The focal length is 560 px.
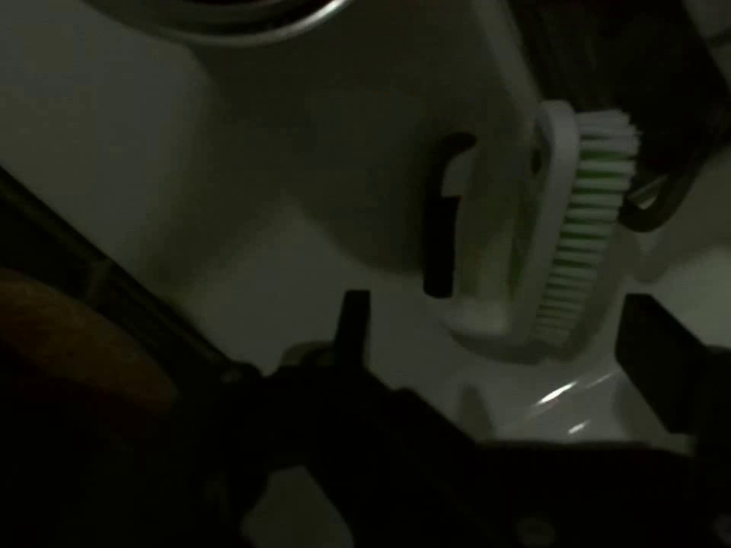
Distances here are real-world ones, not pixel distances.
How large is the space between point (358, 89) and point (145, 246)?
0.324 feet

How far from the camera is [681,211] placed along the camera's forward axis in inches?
10.28

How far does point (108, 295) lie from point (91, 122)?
0.07 metres

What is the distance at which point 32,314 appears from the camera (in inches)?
6.84

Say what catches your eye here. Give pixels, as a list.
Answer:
- brush (543,227)

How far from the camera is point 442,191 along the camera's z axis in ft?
0.74

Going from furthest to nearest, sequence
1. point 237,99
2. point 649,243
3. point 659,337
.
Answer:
point 649,243
point 237,99
point 659,337

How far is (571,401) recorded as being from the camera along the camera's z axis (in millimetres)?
313

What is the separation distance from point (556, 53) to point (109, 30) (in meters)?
0.15

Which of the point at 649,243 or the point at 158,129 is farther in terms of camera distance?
the point at 649,243

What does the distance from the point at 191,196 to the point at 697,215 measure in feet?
0.76

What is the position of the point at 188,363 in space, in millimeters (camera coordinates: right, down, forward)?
(-76, 38, 244)

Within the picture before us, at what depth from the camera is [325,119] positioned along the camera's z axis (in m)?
0.20

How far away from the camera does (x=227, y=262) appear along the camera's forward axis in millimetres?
229

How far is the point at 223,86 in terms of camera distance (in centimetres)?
19.1

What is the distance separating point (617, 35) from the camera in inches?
8.06

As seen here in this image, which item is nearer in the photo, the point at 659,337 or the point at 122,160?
the point at 659,337

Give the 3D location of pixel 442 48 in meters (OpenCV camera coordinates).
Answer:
(0.028, -0.080, 0.198)
